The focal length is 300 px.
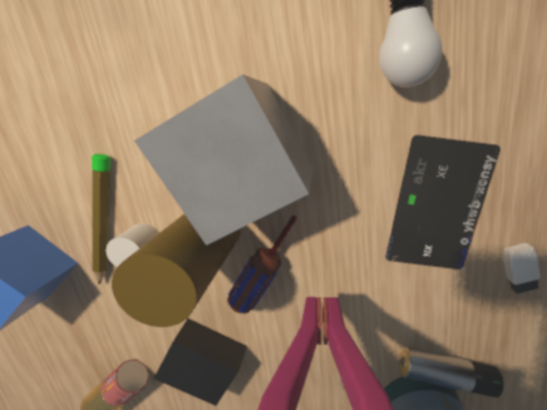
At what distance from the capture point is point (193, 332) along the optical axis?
0.760ft

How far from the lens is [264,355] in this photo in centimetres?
24.2

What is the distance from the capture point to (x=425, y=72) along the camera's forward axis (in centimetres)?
13.8

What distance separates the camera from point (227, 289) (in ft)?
0.747

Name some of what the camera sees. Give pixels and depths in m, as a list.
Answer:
- cap [129, 242]: 0.199 m
- cylinder [169, 273]: 0.137 m
- block [201, 362]: 0.222 m
- card [440, 201]: 0.180 m
- screwdriver [257, 275]: 0.197 m
- plug [522, 267]: 0.175 m

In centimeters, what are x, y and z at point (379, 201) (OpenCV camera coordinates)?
(7.1, -0.2, 18.8)

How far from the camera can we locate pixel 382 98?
0.169 meters

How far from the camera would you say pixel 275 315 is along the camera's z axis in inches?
9.00

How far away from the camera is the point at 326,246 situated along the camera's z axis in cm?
20.4

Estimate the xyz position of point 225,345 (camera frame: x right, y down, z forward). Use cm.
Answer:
(-3.3, 10.7, 23.3)

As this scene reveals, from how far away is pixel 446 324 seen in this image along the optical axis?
20.8 centimetres
